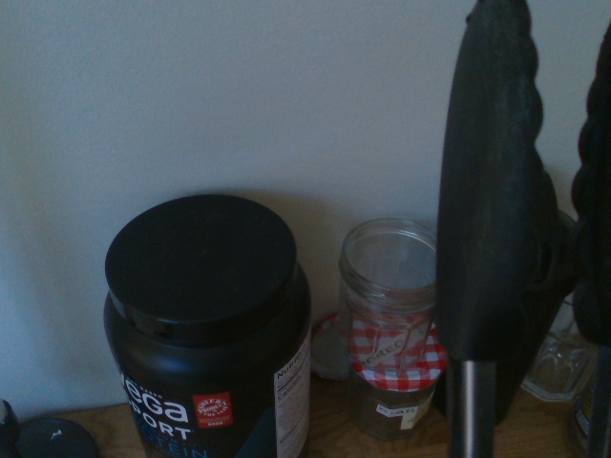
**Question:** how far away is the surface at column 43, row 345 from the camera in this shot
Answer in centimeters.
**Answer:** About 44.7cm.

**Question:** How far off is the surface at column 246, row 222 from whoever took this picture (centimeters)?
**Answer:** About 36.0cm.

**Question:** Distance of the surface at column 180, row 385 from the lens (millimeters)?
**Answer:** About 317mm.

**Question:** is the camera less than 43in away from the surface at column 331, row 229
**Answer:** Yes.

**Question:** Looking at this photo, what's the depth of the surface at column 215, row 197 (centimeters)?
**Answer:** About 37.8cm.

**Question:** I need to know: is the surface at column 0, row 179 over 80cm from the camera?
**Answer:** No.

